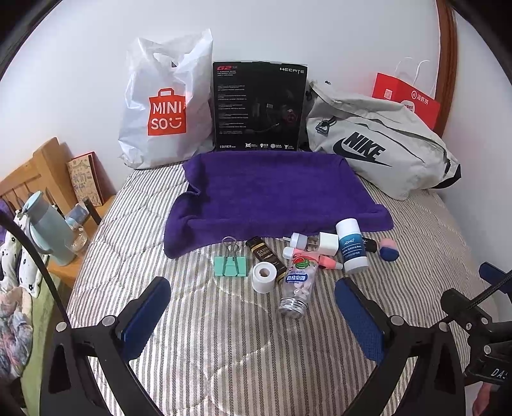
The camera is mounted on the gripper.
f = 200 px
Operator: Where would you grab the white Miniso bag at (x=166, y=124), its right or left side, to pull it in toward the middle of the image?
A) right
B) left
Robot: A) right
Operator: If you were aiming the camera, would you swing it left or right to put the white Miniso bag at (x=166, y=124) dead centre?
A) right
B) left
Robot: B) left
